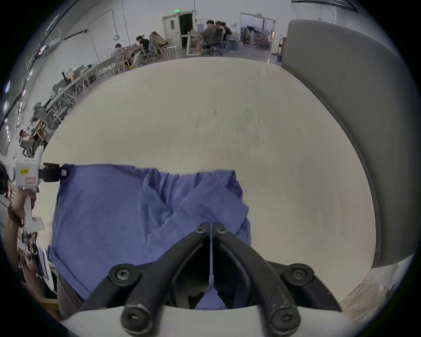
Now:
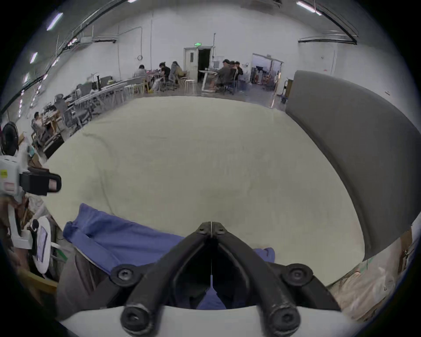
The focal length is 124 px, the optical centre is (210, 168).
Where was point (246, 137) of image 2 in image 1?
[222, 97]
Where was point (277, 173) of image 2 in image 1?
[271, 152]
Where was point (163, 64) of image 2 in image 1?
[140, 37]
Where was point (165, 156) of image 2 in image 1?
[107, 148]
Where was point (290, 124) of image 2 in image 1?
[289, 79]
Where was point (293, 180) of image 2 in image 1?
[297, 165]
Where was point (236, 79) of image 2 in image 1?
[225, 39]
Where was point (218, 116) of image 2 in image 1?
[189, 76]
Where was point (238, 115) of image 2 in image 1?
[217, 71]
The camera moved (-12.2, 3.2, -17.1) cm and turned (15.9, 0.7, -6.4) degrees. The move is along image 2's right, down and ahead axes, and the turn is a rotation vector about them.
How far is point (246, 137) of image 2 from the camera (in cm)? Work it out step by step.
In image 1: (222, 97)
Lens distortion: too large to triangulate
Estimated depth ≈ 59.4 cm
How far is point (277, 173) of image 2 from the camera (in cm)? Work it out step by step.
In image 1: (271, 152)
Lens distortion: too large to triangulate
Estimated depth ≈ 42.3 cm
